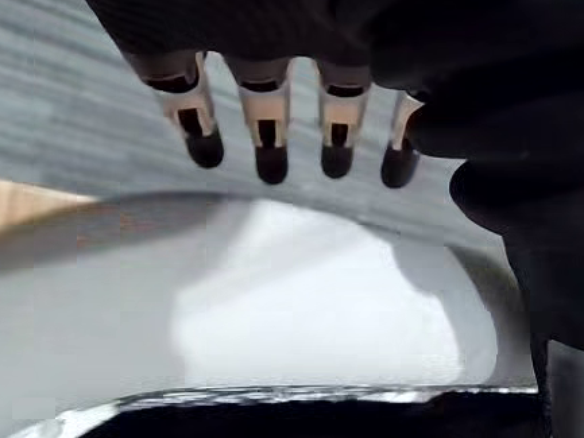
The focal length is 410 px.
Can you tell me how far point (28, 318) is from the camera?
0.314 feet

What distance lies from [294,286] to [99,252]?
49mm

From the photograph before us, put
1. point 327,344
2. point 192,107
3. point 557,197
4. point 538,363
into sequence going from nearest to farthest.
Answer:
point 557,197 < point 538,363 < point 327,344 < point 192,107

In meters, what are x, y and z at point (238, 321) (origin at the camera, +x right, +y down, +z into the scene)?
(-0.014, 0.026, 0.101)

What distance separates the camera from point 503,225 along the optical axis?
2.53 inches

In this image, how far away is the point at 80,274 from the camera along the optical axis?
10.0 centimetres

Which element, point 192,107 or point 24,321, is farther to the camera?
point 192,107

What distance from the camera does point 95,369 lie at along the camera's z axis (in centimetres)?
9.3

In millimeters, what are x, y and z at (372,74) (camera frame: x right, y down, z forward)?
(14, -24, 72)

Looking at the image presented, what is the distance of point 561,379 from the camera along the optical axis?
2.76 inches

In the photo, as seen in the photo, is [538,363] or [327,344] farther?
[327,344]

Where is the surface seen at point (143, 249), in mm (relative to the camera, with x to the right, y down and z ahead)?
(-37, 8, 103)

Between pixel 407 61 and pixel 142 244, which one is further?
pixel 142 244

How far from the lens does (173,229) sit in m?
0.104

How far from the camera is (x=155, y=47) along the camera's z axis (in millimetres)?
93

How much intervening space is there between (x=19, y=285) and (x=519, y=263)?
0.108m

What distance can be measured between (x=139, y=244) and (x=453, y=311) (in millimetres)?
82

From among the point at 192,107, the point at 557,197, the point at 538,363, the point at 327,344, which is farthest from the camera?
the point at 192,107

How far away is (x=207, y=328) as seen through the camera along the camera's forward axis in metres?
0.101

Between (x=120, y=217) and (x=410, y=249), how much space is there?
77 mm

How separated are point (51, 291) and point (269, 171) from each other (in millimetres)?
131

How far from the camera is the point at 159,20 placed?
82 millimetres

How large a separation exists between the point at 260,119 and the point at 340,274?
0.076 metres
